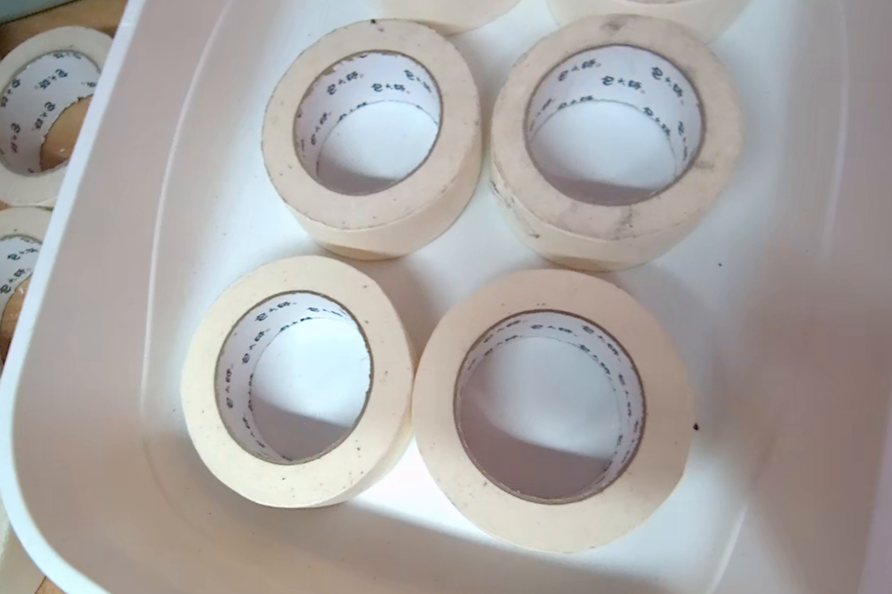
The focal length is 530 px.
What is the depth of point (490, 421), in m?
0.24
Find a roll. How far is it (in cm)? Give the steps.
Position in the image: (384, 60)
Opposite edges: (371, 21), (371, 258)
Size in pixels = 258 − 21 = 237 px
Physical size ≈ 10.4 cm
Distance = focal length × physical size ÷ size in pixels = 530 × 10.4 ÷ 237 = 23.3 cm
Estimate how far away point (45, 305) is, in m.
0.21
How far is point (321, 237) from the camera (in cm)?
24.8
